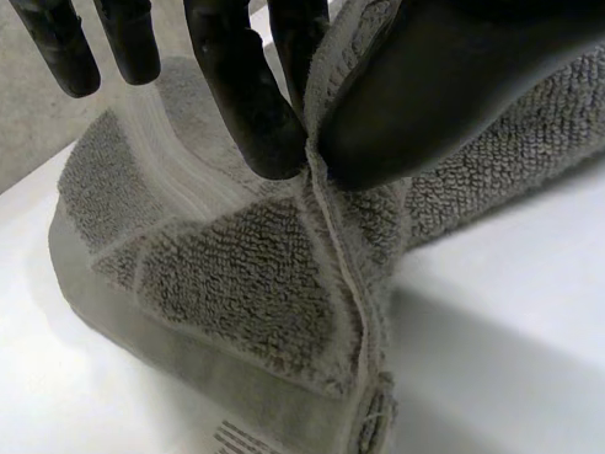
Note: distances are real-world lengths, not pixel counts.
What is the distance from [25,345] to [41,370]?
0.100 ft

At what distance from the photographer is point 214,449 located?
0.139m

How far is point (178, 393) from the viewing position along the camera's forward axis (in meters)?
0.162

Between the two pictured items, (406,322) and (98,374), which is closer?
(406,322)

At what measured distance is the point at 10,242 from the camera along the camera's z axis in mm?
355

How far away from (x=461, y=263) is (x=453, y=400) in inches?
1.77

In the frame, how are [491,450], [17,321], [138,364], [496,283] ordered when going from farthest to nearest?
[17,321] > [138,364] > [496,283] > [491,450]

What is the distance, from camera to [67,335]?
220 mm

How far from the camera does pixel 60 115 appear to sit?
57.3 centimetres

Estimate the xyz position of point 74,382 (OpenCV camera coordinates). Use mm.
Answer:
(-92, 63, 191)

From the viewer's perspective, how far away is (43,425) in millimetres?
179

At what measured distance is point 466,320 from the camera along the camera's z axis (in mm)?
135

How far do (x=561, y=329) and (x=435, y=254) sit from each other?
0.041 meters

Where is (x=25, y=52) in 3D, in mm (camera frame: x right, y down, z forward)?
(-318, -200, 535)

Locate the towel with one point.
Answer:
(260, 277)

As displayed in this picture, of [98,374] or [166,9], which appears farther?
[166,9]

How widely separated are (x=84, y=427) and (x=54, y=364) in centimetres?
4.9

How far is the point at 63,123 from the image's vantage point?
1.889ft
